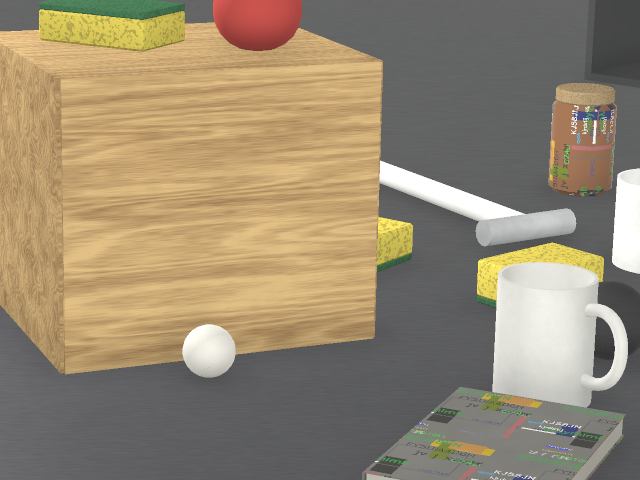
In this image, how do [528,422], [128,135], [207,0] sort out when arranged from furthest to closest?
[207,0] > [128,135] > [528,422]

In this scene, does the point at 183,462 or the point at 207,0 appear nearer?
the point at 183,462

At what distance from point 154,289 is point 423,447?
0.307 metres

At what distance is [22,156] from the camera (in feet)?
5.203

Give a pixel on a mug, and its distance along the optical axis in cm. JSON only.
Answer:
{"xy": [552, 334], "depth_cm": 144.6}

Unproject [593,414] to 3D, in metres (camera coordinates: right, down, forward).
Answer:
(0.205, 0.131, 1.416)

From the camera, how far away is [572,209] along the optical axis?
209.1 centimetres

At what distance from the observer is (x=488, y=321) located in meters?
1.690

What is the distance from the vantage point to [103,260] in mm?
1518

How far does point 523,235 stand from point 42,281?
0.584 meters

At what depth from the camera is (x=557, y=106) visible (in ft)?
7.018

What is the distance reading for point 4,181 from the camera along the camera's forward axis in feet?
5.419

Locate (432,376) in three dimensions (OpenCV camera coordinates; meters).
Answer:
(0.092, 0.111, 1.544)

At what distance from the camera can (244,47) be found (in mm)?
1597

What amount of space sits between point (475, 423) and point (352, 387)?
0.151m

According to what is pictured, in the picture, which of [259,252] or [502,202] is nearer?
[259,252]

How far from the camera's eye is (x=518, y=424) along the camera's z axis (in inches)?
54.82

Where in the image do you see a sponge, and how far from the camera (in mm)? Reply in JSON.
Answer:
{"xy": [113, 23], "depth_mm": 1601}

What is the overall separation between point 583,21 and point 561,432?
84.79 inches
